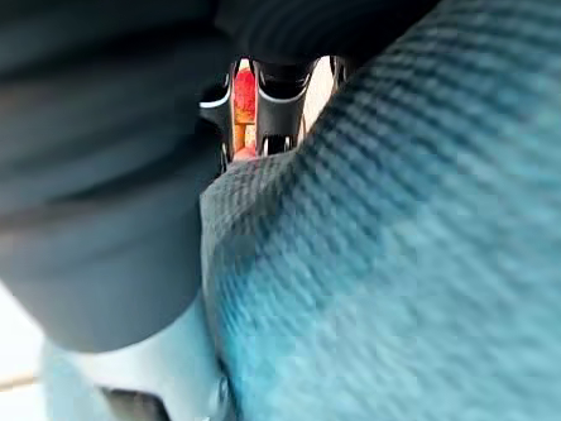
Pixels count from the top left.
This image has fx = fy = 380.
Q1. What's the depth of point (532, 156) in this frame (mm)?
A1. About 50 millimetres

Q2. Work out how far point (391, 320) is from point (532, 156). Give it in mm.
A2. About 30 millimetres

Q3. What's the depth to point (391, 320) (mm)?
A3. About 61 millimetres

